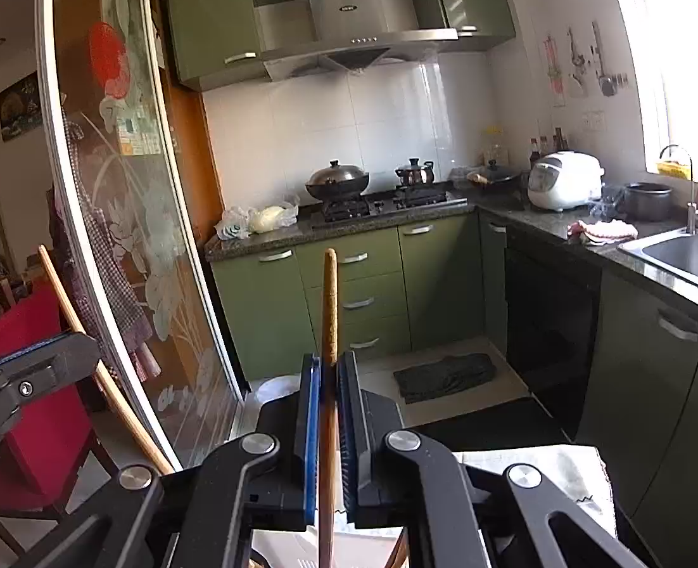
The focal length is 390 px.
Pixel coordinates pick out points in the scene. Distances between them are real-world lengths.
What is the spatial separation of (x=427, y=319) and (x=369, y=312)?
0.976ft

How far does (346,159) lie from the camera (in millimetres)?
2127

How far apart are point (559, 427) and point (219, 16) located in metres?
2.32

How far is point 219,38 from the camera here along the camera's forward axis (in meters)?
1.51

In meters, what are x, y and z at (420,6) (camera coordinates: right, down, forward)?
(0.433, -1.552, 1.774)

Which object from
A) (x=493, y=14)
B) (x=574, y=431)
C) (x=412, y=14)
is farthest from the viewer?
(x=412, y=14)

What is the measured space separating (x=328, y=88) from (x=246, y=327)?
1372 mm

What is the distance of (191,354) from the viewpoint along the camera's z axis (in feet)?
4.52

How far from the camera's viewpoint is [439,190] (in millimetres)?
1961

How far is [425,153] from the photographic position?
215.5cm

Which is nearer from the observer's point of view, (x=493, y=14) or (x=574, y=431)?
(x=574, y=431)

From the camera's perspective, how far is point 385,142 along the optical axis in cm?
211.8

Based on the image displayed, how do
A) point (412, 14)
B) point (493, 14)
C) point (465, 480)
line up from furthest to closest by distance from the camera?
point (412, 14), point (493, 14), point (465, 480)

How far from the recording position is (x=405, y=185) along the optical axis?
195.8 cm

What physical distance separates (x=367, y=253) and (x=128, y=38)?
137.5 cm

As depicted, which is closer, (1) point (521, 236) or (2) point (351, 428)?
(2) point (351, 428)

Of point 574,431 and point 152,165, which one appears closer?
point 574,431

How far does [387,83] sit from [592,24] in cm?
121.0

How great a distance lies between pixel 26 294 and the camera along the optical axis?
1527 millimetres

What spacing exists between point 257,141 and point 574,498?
214.0cm

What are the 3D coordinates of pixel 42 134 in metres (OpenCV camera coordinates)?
(-2.024, -0.991, 1.863)

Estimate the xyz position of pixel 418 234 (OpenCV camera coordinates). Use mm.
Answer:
(317, -222, 1754)

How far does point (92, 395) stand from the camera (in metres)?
1.86
